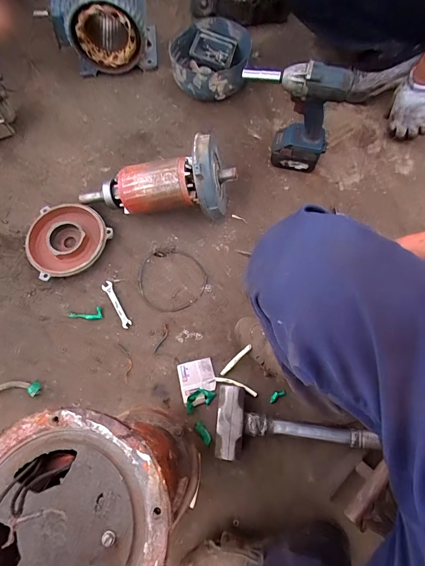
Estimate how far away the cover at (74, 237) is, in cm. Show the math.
Edge pixels: (25, 237), (112, 237)
Physical size ≈ 20.4 cm
Apparent size = 112 − 25 = 87 px
Focal length ≈ 330 px
Distance = focal length × physical size / apparent size = 330 × 20.4 / 87 = 77.4 cm
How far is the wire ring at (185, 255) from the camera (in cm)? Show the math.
Edge pixels: (137, 280), (208, 280)
Physical size ≈ 16.3 cm
Apparent size = 208 − 137 = 71 px
Distance = focal length × physical size / apparent size = 330 × 16.3 / 71 = 75.8 cm
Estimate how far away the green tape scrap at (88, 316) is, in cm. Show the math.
Edge pixels: (68, 317), (102, 309)
Physical size ≈ 7.6 cm
Apparent size = √((102 − 68)² + (317 − 309)²) = 35 px
Distance = focal length × physical size / apparent size = 330 × 7.6 / 35 = 71.7 cm
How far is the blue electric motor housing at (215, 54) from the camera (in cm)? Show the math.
Edge pixels: (209, 17), (209, 101)
Physical size ≈ 24.0 cm
Apparent size = 101 − 17 = 84 px
Distance = focal length × physical size / apparent size = 330 × 24.0 / 84 = 94.3 cm
